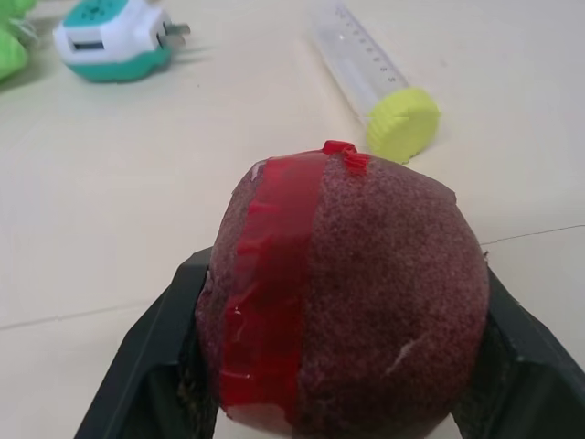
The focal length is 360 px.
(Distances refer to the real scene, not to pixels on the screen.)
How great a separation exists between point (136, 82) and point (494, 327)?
0.266 m

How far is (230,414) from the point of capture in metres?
0.062

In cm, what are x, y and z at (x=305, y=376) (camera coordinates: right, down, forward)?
(0.2, 2.4, 5.5)

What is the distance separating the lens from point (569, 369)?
0.056m

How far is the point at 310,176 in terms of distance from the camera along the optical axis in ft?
0.221

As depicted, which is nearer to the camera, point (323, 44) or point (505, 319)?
point (505, 319)

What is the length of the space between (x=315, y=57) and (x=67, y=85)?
18.0cm

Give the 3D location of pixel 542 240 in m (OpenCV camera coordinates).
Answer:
(0.110, 0.009, 0.157)

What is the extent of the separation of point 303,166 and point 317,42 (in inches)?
8.21

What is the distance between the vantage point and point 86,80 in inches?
10.22

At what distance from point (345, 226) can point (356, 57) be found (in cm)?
18.1

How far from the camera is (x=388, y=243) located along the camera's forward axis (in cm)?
5.9

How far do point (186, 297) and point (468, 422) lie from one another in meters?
0.059

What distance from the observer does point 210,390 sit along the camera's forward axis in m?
0.064

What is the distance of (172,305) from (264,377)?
2.3 cm

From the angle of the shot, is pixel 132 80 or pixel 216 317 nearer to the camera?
pixel 216 317

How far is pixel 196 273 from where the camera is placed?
75mm

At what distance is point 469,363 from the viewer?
6.0cm

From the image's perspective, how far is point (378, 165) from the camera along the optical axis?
70mm

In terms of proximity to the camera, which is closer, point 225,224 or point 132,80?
point 225,224

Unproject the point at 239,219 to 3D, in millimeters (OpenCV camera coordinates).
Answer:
(-10, 0, 68)
